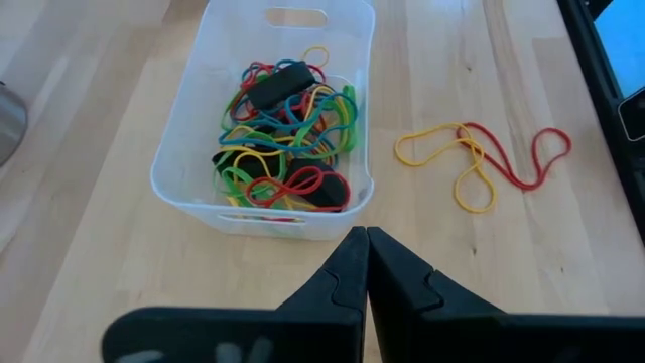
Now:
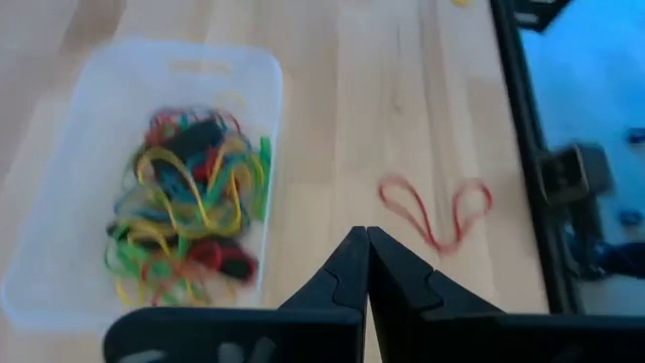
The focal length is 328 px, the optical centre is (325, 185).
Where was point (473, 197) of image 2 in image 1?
[551, 140]
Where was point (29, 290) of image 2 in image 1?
[143, 214]
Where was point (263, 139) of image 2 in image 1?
[347, 86]
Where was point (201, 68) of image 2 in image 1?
[282, 33]
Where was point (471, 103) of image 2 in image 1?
[539, 59]
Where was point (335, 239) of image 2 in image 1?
[417, 176]
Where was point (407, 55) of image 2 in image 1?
[472, 19]
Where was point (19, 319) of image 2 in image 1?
[136, 237]
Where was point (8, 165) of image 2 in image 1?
[122, 113]
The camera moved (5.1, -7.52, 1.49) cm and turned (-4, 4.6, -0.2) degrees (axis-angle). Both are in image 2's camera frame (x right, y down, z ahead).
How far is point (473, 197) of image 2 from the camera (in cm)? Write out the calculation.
Same point in image 1: (551, 140)
Lens distortion: small
With the camera's turn undone = (551, 140) rotated by (4, -4.6, 0.2) degrees = (517, 120)
Disparity in y = 120 − 197 = -77 px
Pixels from centre = 120 − 185 = -65 px
Depth = (focal length × move down − pixels from centre × move ahead) ÷ disparity = (328 × (-7.52) − (-65) × 1.49) ÷ (-77) = (-2466.56 − (-96.85)) ÷ (-77) = -2369.71 ÷ (-77) = 30.8 cm
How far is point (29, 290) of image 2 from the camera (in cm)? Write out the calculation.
Same point in image 1: (143, 214)
Lens distortion: small
With the camera's turn undone = (143, 214) rotated by (4, -4.6, 0.2) degrees = (108, 191)
Disparity in y = 191 − 290 = -99 px
Pixels from centre = 191 − 185 = 6 px
Depth = (focal length × move down − pixels from centre × move ahead) ÷ disparity = (328 × (-7.52) − 6 × 1.49) ÷ (-99) = (-2466.56 − 8.94) ÷ (-99) = -2475.5 ÷ (-99) = 25.0 cm
